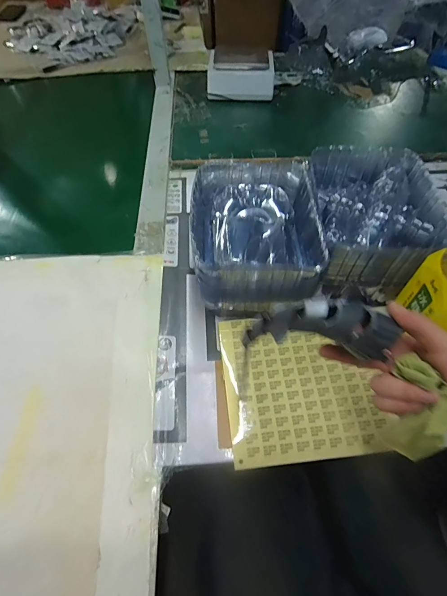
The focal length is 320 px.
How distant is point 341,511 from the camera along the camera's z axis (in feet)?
1.486

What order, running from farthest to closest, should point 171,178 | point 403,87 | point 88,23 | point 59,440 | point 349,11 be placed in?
point 349,11 → point 88,23 → point 403,87 → point 171,178 → point 59,440

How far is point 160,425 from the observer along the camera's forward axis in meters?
0.381

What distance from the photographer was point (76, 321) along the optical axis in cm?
47.4

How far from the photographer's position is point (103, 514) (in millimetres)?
331

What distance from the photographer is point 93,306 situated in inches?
19.21

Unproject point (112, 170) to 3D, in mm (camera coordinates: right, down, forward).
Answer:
(-756, -858, 2207)

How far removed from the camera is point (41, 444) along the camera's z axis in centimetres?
37.4

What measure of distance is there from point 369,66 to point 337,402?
96.6cm

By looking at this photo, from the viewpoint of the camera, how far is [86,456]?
0.365 m

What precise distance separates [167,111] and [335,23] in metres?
0.845

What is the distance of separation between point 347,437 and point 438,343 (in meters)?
0.174

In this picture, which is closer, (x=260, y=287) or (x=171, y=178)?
(x=260, y=287)

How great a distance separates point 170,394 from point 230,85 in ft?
2.576

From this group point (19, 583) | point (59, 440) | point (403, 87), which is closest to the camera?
point (19, 583)

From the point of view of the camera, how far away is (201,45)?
1.014 metres

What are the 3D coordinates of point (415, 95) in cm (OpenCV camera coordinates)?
(51.1, -53.5, 86.9)

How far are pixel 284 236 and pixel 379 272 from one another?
13.8 cm

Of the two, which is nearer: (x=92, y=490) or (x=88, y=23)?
(x=92, y=490)

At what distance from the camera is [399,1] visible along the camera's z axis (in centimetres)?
97.7

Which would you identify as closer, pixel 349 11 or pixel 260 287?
pixel 260 287

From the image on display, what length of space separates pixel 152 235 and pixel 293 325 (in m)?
0.377

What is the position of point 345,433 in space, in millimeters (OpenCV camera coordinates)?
(148, 166, 381)
